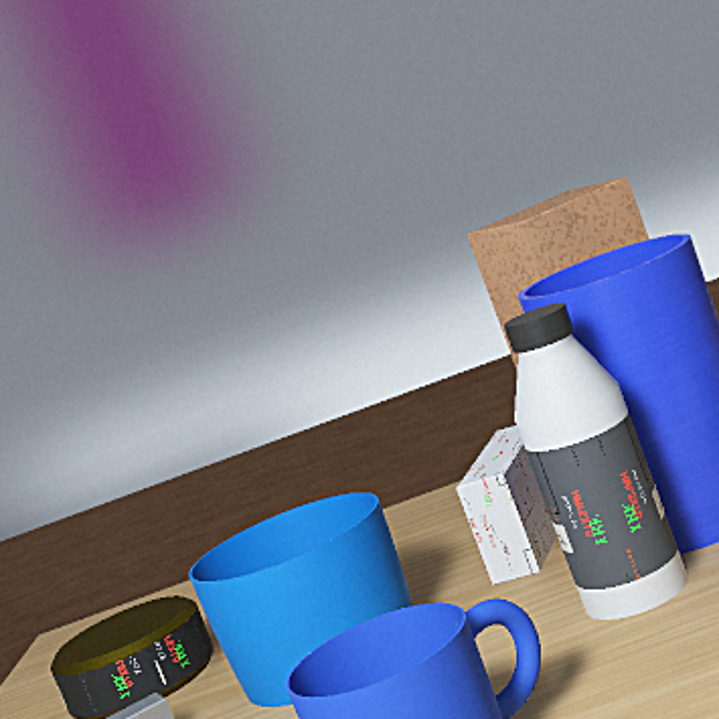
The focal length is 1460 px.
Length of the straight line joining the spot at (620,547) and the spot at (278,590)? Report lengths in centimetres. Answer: 16
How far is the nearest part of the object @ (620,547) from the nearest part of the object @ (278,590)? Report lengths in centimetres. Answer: 9
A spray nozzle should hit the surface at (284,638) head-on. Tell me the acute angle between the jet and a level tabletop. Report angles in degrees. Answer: 4
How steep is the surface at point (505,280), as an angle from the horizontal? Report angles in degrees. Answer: 90
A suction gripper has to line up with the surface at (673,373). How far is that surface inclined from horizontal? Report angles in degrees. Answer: 88
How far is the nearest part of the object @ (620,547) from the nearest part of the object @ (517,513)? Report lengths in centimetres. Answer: 6
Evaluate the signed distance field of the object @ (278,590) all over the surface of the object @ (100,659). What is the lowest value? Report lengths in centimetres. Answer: 4
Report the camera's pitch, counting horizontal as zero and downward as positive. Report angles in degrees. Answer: 8
